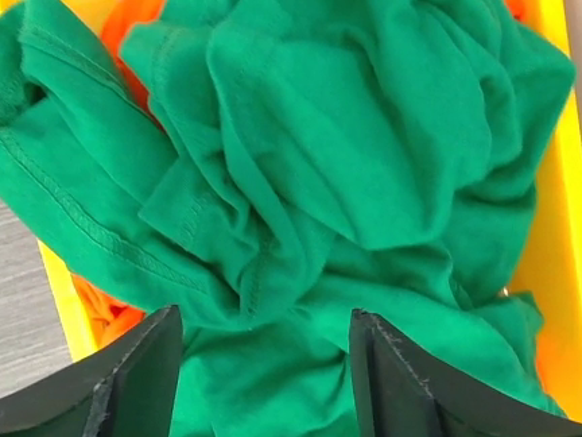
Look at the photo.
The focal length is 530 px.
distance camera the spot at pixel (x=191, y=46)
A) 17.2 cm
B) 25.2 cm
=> A
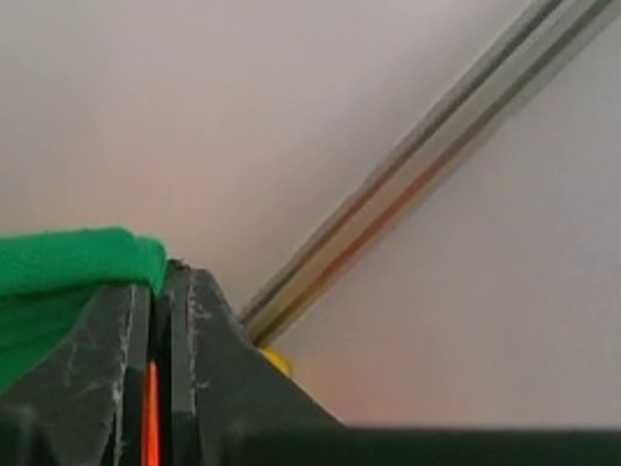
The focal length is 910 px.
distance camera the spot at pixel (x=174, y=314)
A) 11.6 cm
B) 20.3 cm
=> A
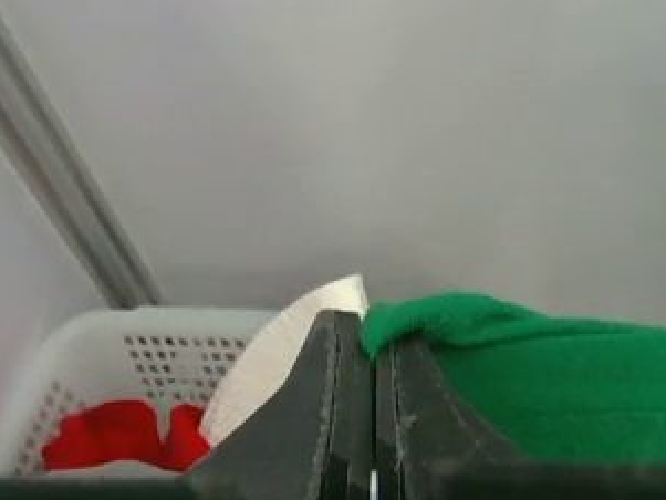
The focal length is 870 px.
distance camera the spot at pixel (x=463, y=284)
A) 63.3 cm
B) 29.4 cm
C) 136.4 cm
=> A
